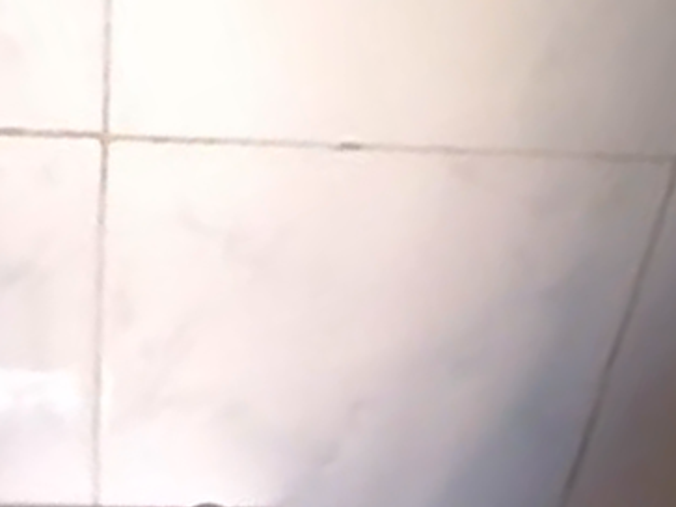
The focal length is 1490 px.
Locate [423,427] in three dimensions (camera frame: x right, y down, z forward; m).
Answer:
(0.034, 0.070, 0.599)

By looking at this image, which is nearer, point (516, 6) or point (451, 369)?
point (516, 6)

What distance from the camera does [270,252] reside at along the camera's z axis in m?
0.54

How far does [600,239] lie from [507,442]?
0.11 m

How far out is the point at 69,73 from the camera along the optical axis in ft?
1.59

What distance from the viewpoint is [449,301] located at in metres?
0.56

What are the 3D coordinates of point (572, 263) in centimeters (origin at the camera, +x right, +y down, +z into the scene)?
(8.6, 0.4, 55.6)

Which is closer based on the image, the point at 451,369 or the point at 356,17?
the point at 356,17

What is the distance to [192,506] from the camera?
0.61 meters

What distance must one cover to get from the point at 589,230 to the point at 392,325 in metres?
0.08

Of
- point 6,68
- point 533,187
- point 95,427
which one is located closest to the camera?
point 6,68

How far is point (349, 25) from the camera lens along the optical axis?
1.601ft

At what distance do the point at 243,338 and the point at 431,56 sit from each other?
13.4 cm

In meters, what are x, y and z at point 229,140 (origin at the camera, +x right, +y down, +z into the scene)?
(-0.037, -0.038, 0.507)

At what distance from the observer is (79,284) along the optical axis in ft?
1.76

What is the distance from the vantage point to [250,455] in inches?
23.70

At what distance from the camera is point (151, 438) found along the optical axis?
591 millimetres

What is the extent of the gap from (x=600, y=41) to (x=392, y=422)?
179mm

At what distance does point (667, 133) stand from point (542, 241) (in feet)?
0.19

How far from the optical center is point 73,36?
47.8 centimetres

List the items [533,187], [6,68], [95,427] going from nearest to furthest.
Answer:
[6,68] → [533,187] → [95,427]

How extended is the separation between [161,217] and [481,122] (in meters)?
0.12

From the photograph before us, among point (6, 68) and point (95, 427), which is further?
point (95, 427)
